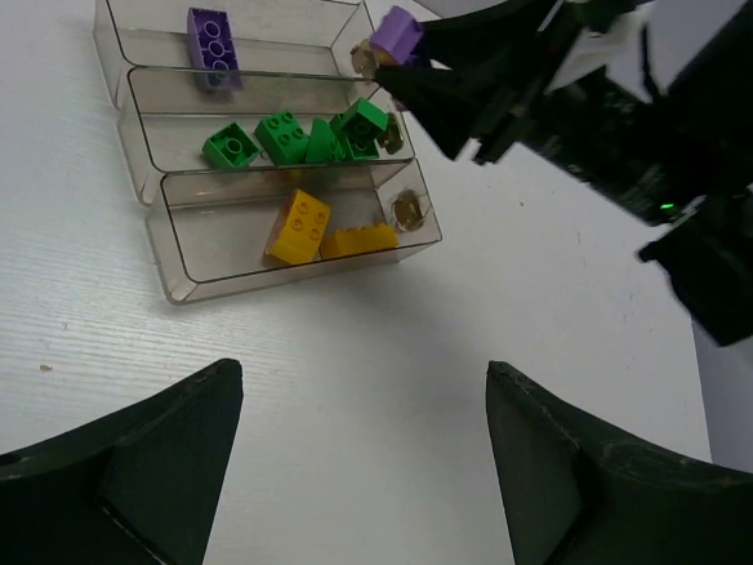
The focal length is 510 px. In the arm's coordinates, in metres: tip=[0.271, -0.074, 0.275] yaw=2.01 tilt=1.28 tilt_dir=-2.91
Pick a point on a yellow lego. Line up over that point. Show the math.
Yellow lego: pixel (295, 237)
Where the gripper would land: (163, 435)
Error right in the picture ~ 0.070 m
Error up in the picture ~ 0.155 m
Picture right, in the arm's axes = (cos(yaw), sin(yaw)) = (cos(2.01), sin(2.01)) = (-0.425, 0.905)
Picture up, in the arm's axes = (-sin(yaw), cos(yaw)) = (-0.905, -0.425)
Move = error right * picture right + error up * picture up = 0.070 * (-0.425, 0.905) + 0.155 * (-0.905, -0.425) = (-0.170, -0.003) m
New position = tip + move = (0.271, -0.074) + (-0.170, -0.003) = (0.101, -0.077) m
Distance to move = sqrt((-0.170)**2 + (-0.003)**2) = 0.170 m
Lined up before moving (within 0.02 m)? 0.170 >= 0.02, so no
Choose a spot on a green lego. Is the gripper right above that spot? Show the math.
Green lego: pixel (279, 132)
Where the gripper would land: (163, 435)
Error right in the picture ~ 0.053 m
Error up in the picture ~ 0.258 m
Picture right, in the arm's axes = (cos(yaw), sin(yaw)) = (cos(2.01), sin(2.01)) = (-0.425, 0.905)
Picture up, in the arm's axes = (-sin(yaw), cos(yaw)) = (-0.905, -0.425)
Move = error right * picture right + error up * picture up = 0.053 * (-0.425, 0.905) + 0.258 * (-0.905, -0.425) = (-0.256, -0.062) m
New position = tip + move = (0.271, -0.074) + (-0.256, -0.062) = (0.015, -0.136) m
Distance to move = sqrt((-0.256)**2 + (-0.062)**2) = 0.263 m
Lined up (within 0.02 m)? 0.263 >= 0.02, so no
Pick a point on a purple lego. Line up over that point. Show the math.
Purple lego: pixel (399, 32)
Where the gripper would land: (163, 435)
Error right in the picture ~ 0.069 m
Error up in the picture ~ 0.241 m
Picture right, in the arm's axes = (cos(yaw), sin(yaw)) = (cos(2.01), sin(2.01)) = (-0.425, 0.905)
Picture up, in the arm's axes = (-sin(yaw), cos(yaw)) = (-0.905, -0.425)
Move = error right * picture right + error up * picture up = 0.069 * (-0.425, 0.905) + 0.241 * (-0.905, -0.425) = (-0.247, -0.040) m
New position = tip + move = (0.271, -0.074) + (-0.247, -0.040) = (0.024, -0.114) m
Distance to move = sqrt((-0.247)**2 + (-0.040)**2) = 0.250 m
Lined up before moving (within 0.02 m)? 0.250 >= 0.02, so no
